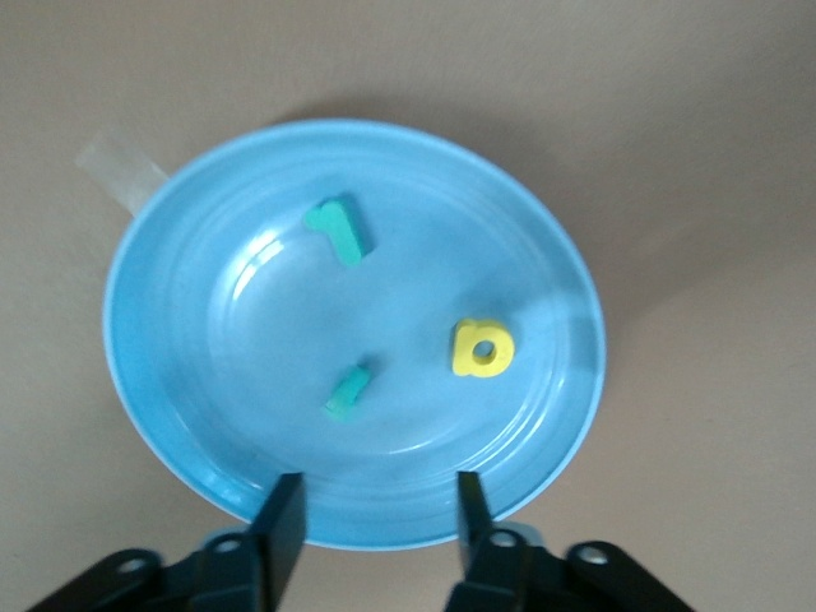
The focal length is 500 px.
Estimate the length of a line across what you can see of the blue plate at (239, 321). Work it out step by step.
Real size ≈ 19.0 cm
Edges: (117, 251), (592, 415)
Size in the image = √((592 − 117)² + (415 − 251)²) = 503 px
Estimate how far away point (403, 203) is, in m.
0.18
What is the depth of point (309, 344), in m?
0.21
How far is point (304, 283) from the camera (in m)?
0.20
